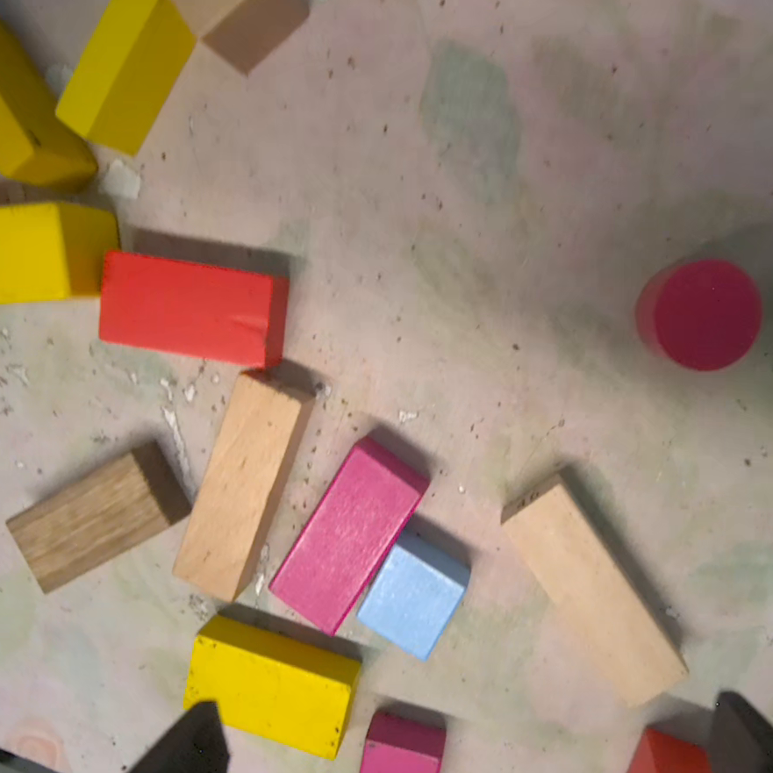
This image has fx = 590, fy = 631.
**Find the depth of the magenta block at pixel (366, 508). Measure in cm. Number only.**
20.0

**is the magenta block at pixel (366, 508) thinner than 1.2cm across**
no

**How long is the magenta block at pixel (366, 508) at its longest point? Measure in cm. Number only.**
6.2

